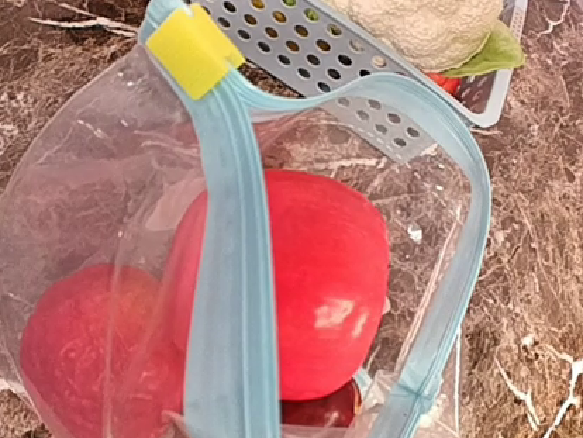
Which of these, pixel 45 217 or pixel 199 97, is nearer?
pixel 199 97

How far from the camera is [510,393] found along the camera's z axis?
0.995ft

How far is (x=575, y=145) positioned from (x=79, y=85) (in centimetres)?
44.0

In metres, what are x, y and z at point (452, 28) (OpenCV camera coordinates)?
(0.082, -0.097, 0.225)

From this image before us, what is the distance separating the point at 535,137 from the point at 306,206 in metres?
0.34

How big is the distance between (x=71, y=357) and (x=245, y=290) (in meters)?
0.11

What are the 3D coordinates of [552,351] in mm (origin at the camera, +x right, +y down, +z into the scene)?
(205, 100, 330)

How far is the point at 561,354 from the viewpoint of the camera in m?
0.33

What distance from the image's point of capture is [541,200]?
37.5 centimetres

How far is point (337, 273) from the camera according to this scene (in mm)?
137

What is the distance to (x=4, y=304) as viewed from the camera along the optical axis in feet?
0.68

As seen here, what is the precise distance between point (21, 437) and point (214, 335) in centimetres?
19.4

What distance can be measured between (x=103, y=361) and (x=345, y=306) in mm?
83

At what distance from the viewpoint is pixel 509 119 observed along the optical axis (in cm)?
39.1

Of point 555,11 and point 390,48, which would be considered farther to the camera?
point 555,11

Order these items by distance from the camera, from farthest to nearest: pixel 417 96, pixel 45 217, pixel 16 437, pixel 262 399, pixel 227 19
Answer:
pixel 227 19 → pixel 45 217 → pixel 16 437 → pixel 417 96 → pixel 262 399

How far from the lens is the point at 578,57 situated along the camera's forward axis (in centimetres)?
49.1

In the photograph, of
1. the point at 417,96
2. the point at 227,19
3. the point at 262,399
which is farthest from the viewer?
the point at 227,19

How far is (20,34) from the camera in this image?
25.8 centimetres

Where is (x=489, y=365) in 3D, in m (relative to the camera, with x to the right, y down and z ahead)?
(0.137, 0.099, 0.303)

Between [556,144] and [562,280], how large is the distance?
0.14 meters

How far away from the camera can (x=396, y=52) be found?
0.24 meters

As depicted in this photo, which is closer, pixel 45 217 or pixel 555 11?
pixel 45 217
